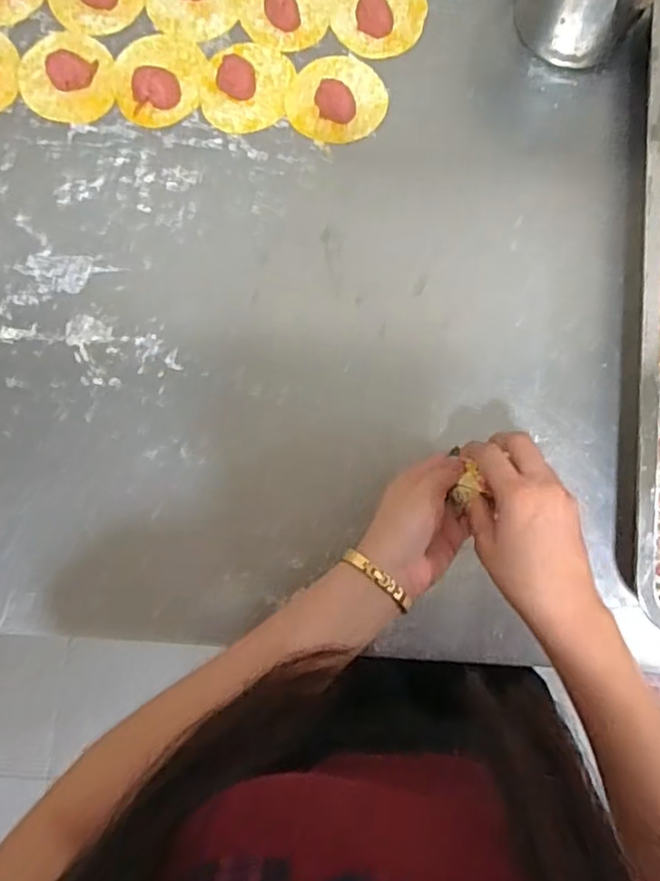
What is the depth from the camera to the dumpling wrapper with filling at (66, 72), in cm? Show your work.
Opposite edges: (18, 78), (114, 78)
True size across the view ≈ 8.3 cm
Apparent size = 114 − 18 = 96 px
Focal length ≈ 630 px
Distance = focal length × true size ÷ apparent size = 630 × 8.3 ÷ 96 = 54.5 cm
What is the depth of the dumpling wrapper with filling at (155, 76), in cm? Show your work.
Opposite edges: (157, 33), (157, 129)
True size across the view ≈ 8.4 cm
Apparent size = 129 − 33 = 96 px
Distance = focal length × true size ÷ apparent size = 630 × 8.4 ÷ 96 = 55.1 cm
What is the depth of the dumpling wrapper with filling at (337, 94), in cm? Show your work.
Opposite edges: (285, 100), (388, 100)
True size across the view ≈ 9.1 cm
Apparent size = 388 − 285 = 103 px
Distance = focal length × true size ÷ apparent size = 630 × 9.1 ÷ 103 = 55.7 cm
